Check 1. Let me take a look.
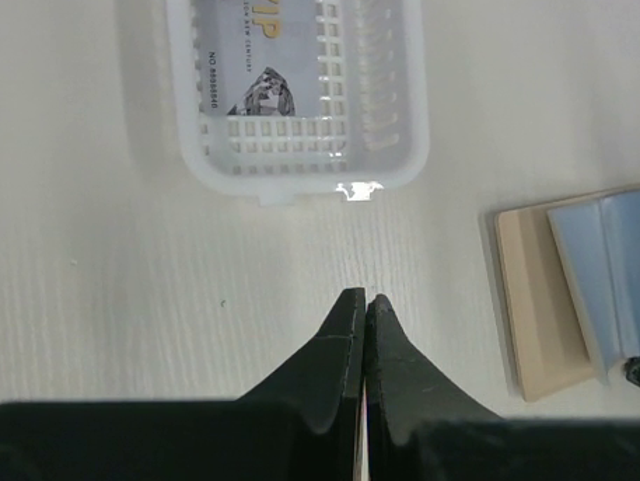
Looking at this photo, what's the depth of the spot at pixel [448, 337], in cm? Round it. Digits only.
28

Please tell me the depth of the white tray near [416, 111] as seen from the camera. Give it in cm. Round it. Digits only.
24

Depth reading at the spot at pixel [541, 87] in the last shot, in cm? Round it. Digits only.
31

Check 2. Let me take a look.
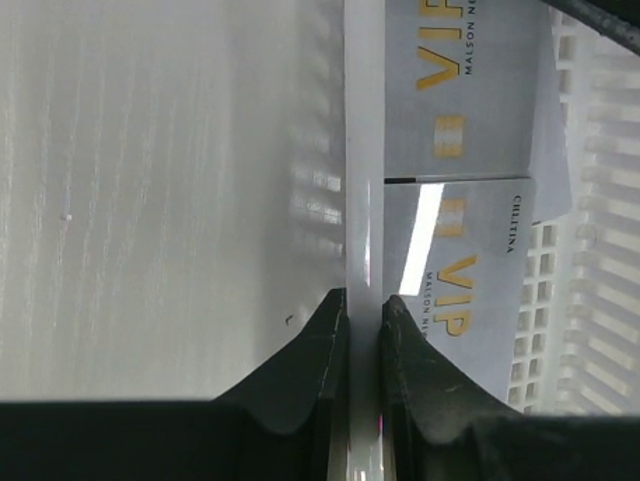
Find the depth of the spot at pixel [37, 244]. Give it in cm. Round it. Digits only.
13

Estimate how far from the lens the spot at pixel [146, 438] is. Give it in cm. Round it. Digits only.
3

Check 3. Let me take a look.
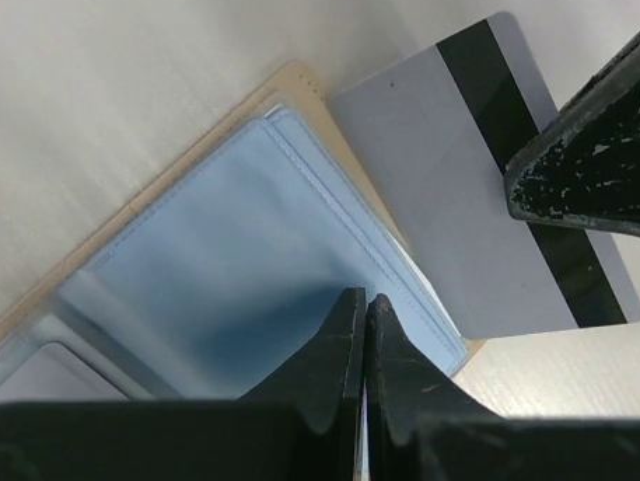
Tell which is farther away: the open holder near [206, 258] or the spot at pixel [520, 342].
spot at pixel [520, 342]

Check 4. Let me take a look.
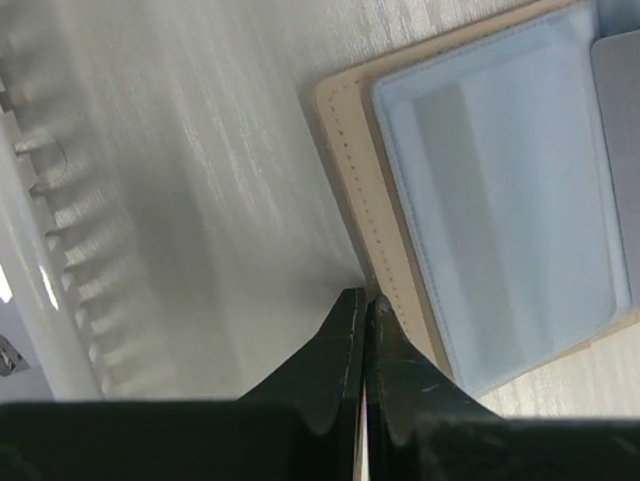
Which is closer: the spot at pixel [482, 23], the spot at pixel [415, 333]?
spot at pixel [482, 23]

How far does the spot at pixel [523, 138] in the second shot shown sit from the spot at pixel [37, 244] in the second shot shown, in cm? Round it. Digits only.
13

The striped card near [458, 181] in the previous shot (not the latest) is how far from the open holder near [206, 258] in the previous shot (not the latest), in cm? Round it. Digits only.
7

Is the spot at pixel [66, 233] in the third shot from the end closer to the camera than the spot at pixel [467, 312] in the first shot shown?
yes

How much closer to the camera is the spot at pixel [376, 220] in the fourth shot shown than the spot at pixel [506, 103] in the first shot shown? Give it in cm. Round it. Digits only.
16

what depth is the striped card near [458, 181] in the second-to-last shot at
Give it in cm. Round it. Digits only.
14

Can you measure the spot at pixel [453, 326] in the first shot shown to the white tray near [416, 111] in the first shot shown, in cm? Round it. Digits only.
12

